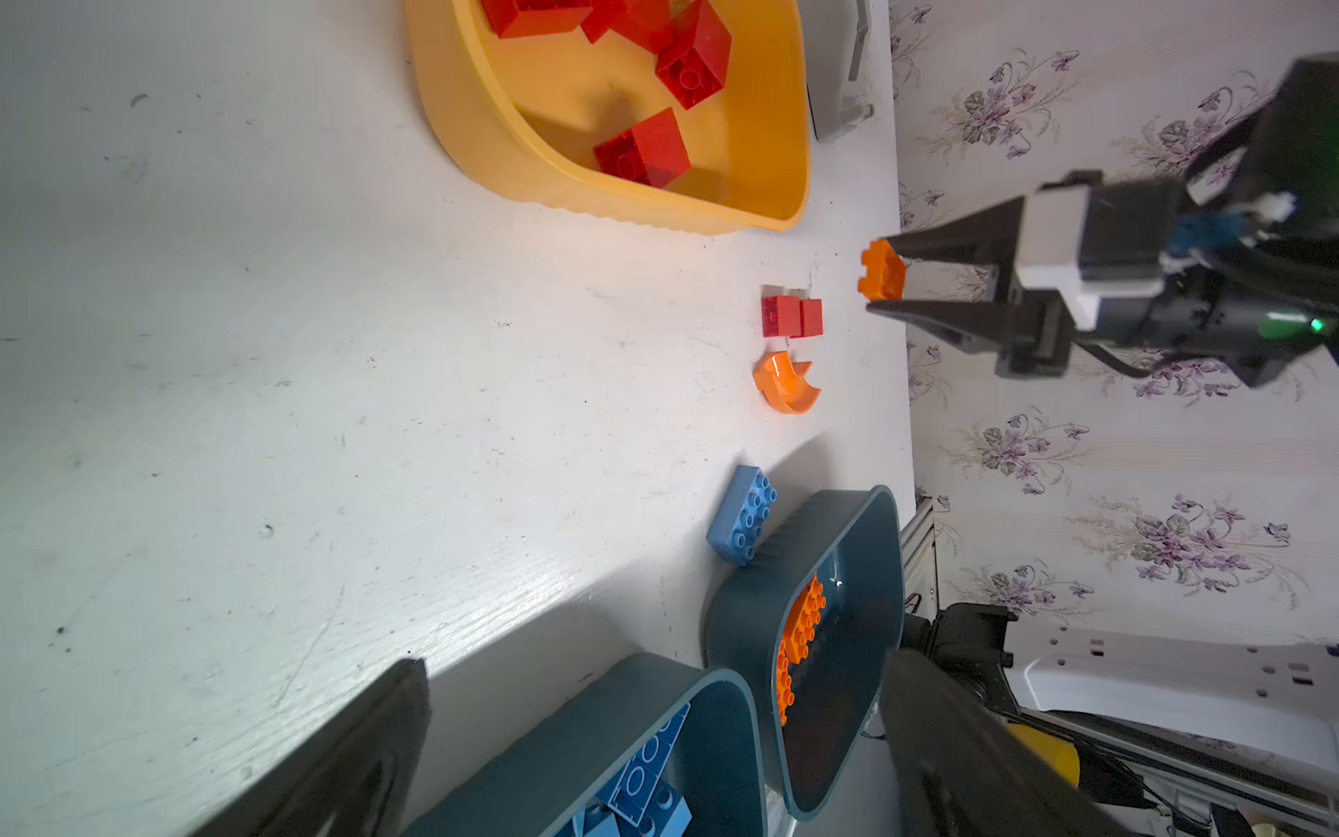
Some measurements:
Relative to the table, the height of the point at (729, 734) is 5.0cm.
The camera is 21.3cm above the table.
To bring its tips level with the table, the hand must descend 14.8cm.
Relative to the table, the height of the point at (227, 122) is 0.0cm.
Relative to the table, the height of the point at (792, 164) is 5.5cm.
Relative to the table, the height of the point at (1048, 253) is 19.5cm.
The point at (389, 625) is 0.0cm above the table.
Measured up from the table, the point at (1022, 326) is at 17.9cm.
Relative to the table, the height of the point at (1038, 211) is 19.2cm.
